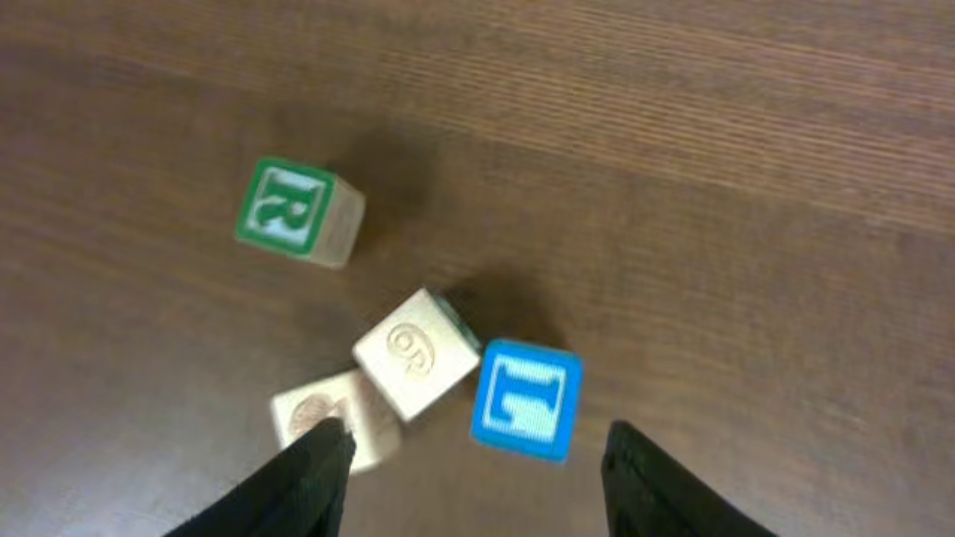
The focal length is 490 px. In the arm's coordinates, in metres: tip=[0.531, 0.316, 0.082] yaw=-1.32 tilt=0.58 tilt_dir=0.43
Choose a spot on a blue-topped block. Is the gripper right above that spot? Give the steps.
Blue-topped block: at (531, 375)
Spot straight below the gripper: (493, 406)
Gap right in the image ≈ 0.012 m
Gap up in the image ≈ 0.009 m
Image right, in the arm's axes = (cos(yaw), sin(yaw)) = (cos(-1.32), sin(-1.32)) = (0.248, -0.969)
Image up, in the arm's axes = (-sin(yaw), cos(yaw)) = (0.969, 0.248)
Move = gap right · image right + gap up · image up = 0.012 · (0.248, -0.969) + 0.009 · (0.969, 0.248) = (0.012, -0.009) m
Goal = tip + move = (0.531, 0.316) + (0.012, -0.009) = (0.543, 0.307) m
Distance to move = √(0.012² + (-0.009)²) = 0.015 m
Lined up (within 0.02 m)? 0.015 < 0.02, so yes
